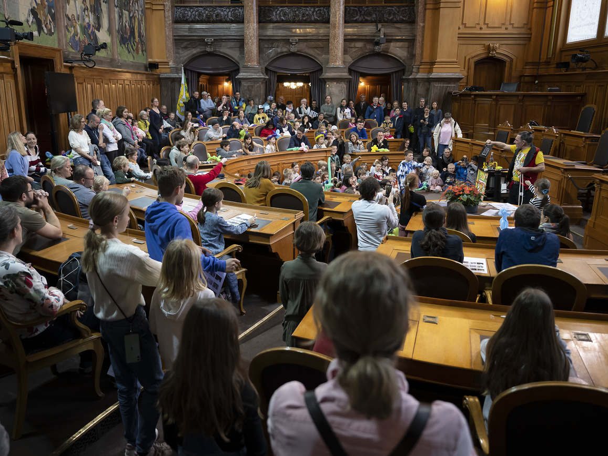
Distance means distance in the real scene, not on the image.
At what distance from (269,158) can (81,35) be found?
5.46m

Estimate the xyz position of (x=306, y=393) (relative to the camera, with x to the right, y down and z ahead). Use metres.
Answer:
(0.00, 0.37, 1.02)

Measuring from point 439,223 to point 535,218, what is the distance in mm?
647

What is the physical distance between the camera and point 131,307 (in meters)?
2.27

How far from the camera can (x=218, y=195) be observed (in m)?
3.81

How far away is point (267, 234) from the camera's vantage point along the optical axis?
4211mm

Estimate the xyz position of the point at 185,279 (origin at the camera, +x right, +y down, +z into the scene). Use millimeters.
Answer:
(-553, 241, 2143)

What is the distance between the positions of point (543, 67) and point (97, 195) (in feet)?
51.8

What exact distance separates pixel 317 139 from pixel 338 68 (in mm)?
5217

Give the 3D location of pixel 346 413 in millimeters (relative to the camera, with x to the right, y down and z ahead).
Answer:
(87, 384, 958)

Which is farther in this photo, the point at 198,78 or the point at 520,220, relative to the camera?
the point at 198,78

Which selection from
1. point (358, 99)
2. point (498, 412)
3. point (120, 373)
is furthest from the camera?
point (358, 99)

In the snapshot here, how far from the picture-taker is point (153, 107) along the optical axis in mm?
12178

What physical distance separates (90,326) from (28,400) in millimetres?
600

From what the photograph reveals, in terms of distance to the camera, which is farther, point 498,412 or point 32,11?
point 32,11

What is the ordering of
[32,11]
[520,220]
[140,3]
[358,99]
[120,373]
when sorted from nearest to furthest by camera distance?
1. [120,373]
2. [520,220]
3. [32,11]
4. [140,3]
5. [358,99]

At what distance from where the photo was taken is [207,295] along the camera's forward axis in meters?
2.24

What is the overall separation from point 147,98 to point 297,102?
7.01 metres

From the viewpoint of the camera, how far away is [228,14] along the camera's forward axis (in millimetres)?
15728

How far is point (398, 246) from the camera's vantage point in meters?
4.02

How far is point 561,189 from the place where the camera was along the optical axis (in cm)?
815

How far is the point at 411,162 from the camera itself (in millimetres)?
8954
